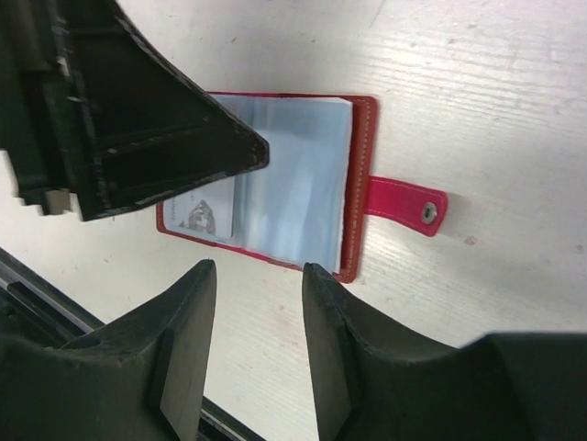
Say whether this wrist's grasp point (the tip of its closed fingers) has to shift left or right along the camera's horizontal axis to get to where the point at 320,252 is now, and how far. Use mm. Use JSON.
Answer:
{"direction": "right", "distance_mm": 29}

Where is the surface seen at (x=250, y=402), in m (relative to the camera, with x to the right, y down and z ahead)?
(-0.032, 0.135, 0.293)

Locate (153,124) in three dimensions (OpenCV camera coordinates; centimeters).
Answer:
(-5.5, -3.7, 15.2)

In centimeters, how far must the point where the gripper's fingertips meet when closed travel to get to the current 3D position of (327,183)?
8.7

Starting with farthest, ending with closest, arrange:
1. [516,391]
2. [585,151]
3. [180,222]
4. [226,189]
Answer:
[180,222] → [226,189] → [585,151] → [516,391]

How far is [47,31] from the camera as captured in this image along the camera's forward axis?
122 mm

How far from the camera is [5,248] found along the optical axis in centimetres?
42.4

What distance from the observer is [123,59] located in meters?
0.138

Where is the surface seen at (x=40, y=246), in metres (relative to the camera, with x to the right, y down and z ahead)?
(-0.259, 0.027, 0.389)

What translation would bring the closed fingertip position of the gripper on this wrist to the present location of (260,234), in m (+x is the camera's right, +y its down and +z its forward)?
(-0.008, -0.009, 0.111)

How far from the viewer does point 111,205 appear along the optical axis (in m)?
0.147

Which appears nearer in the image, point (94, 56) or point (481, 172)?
point (94, 56)

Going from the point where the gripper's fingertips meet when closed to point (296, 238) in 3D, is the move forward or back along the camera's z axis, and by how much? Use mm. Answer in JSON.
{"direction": "forward", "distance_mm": 91}

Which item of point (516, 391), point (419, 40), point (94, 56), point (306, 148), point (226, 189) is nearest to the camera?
point (516, 391)

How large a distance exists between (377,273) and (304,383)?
0.096 metres

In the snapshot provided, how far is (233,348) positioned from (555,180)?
0.223 m

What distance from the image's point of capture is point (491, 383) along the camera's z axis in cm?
3.4

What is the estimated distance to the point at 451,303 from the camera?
215mm

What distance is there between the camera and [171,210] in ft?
0.932

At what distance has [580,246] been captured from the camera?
185 millimetres

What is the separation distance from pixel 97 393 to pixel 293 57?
0.218 metres

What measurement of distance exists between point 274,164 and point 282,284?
0.257 ft

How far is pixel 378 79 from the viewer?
0.212m

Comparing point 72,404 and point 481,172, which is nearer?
point 72,404

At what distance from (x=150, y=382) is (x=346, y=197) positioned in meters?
0.174

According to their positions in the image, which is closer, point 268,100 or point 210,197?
point 268,100

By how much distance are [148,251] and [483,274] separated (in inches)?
9.44
